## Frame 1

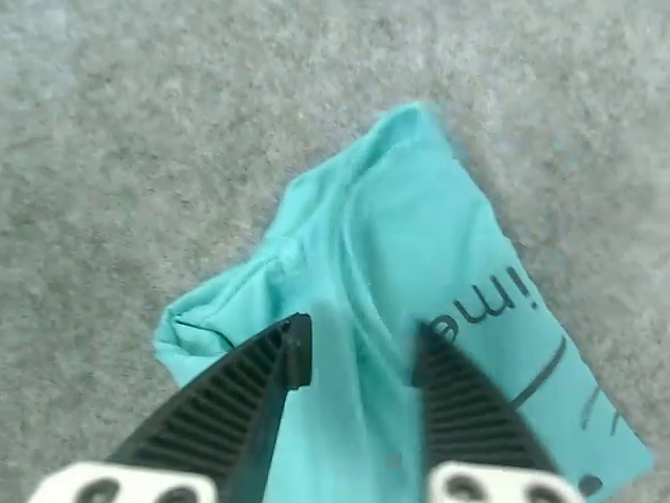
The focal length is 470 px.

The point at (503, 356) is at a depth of fifteen centimetres.
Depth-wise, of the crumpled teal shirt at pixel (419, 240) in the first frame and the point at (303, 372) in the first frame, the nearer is the point at (303, 372) in the first frame.
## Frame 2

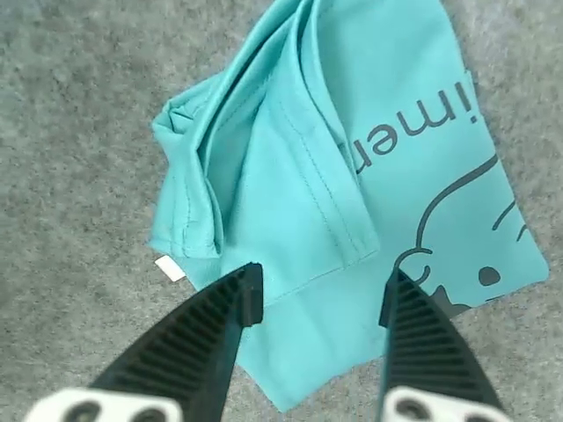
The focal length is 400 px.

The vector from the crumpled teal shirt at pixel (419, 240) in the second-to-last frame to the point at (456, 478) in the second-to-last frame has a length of nine centimetres.
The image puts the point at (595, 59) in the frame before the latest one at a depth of seventeen centimetres.
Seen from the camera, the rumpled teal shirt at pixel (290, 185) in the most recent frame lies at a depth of seventeen centimetres.
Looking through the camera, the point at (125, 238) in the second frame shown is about nineteen centimetres away.
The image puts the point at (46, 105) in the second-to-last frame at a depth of sixteen centimetres.
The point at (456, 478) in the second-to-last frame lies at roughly seven centimetres from the camera.
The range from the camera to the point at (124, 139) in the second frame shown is eighteen centimetres.
